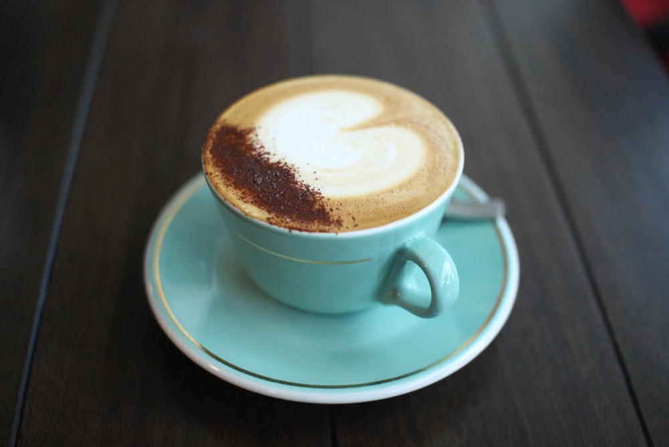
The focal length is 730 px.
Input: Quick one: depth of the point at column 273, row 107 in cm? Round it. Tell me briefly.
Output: Maybe 30cm.
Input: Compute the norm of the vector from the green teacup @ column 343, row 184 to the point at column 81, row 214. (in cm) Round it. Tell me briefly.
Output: Just about 14cm.
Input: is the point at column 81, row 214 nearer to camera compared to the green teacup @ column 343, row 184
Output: No.
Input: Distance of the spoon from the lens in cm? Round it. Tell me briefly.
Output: It's 32cm away.
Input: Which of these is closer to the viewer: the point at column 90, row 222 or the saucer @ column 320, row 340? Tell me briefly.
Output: Pretty sure it's the saucer @ column 320, row 340.
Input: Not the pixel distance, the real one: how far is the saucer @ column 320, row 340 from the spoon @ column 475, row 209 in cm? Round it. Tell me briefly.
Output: That's roughly 9cm.
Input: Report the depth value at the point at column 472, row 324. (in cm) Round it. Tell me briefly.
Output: Roughly 28cm from the viewpoint.
